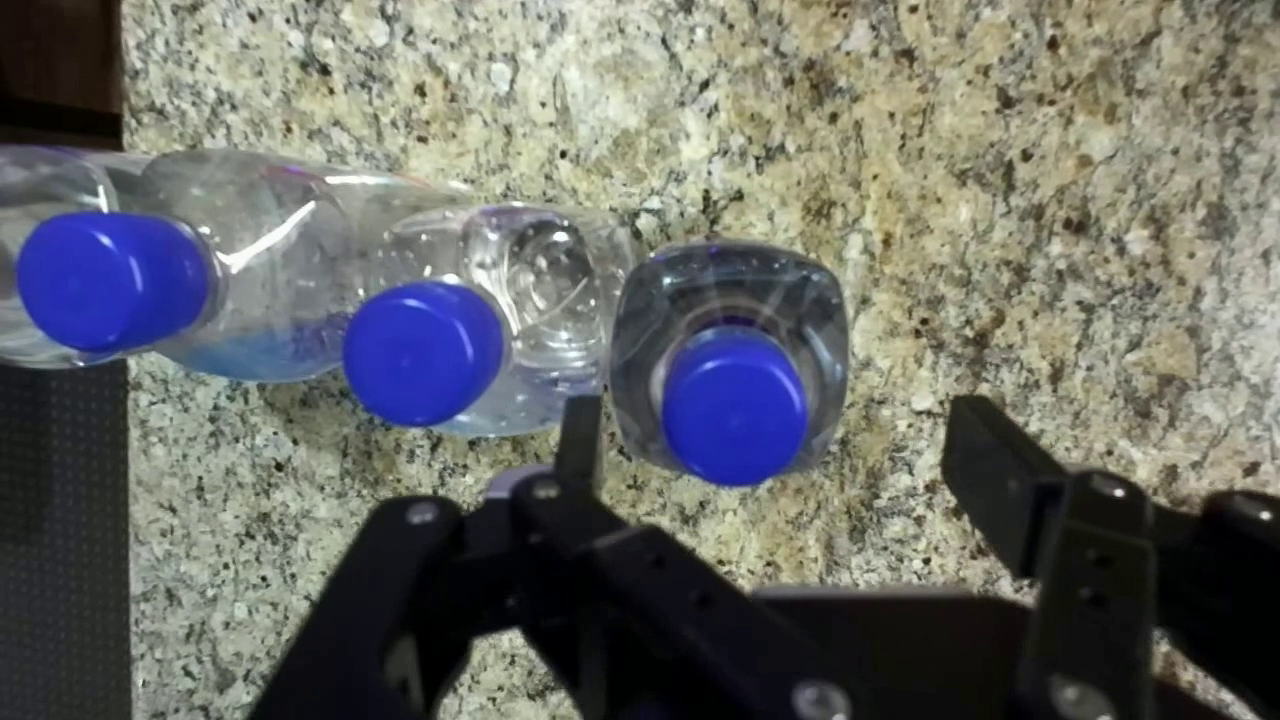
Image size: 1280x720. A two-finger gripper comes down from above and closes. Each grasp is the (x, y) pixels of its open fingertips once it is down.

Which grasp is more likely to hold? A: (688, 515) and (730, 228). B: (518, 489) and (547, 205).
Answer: A

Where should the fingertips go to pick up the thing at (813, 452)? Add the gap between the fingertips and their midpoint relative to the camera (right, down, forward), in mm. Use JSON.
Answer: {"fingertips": [[551, 313], [889, 436]], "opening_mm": 86, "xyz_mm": [18, 3, 176]}

